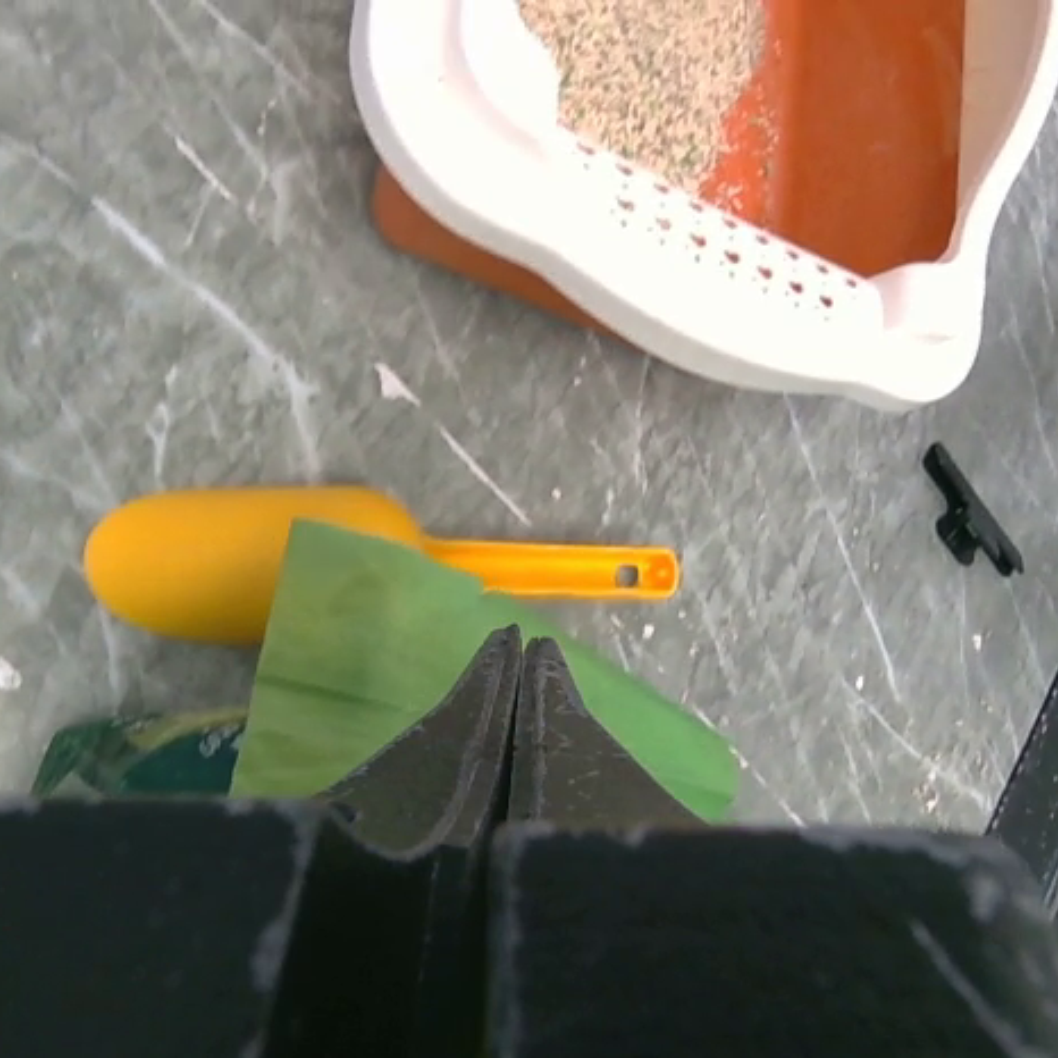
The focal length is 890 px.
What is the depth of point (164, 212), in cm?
33.3
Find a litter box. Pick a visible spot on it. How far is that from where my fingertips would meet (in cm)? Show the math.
Where the fingertips would meet: pixel (527, 656), depth ≈ 14.9 cm
Litter box: pixel (820, 271), depth ≈ 35.2 cm
Forward = object depth - fingertip depth = 35.2 - 14.9 = 20.3 cm
Right of the fingertips ≈ 10.8 cm
Down from the fingertips ≈ -12.9 cm
Distance = √(forward² + right² + down²) = √(20.3² + 10.8² + (-12.9)²) = 26.4 cm
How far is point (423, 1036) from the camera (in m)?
0.06
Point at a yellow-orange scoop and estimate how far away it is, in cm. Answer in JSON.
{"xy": [185, 566], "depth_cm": 30.2}
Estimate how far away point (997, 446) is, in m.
0.57
